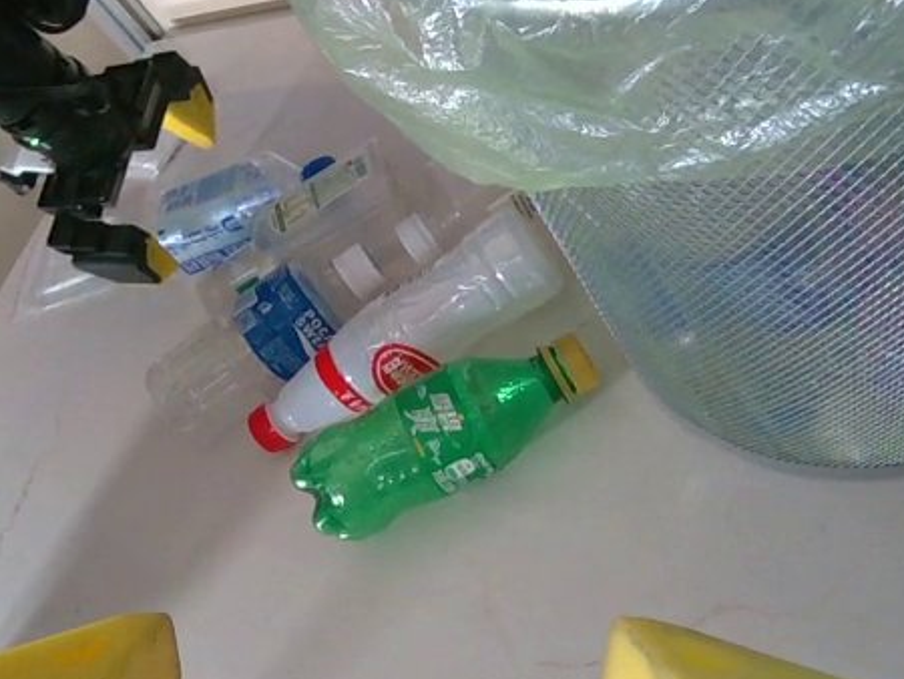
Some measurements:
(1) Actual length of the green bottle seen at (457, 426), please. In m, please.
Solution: 0.156 m
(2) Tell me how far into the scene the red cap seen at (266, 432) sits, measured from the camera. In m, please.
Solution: 0.478 m
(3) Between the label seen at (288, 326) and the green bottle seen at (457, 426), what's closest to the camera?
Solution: The green bottle
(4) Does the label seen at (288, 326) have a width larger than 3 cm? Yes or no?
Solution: Yes
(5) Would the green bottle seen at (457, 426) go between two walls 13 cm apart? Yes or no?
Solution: Yes
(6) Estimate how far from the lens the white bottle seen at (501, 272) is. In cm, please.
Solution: 40.7 cm
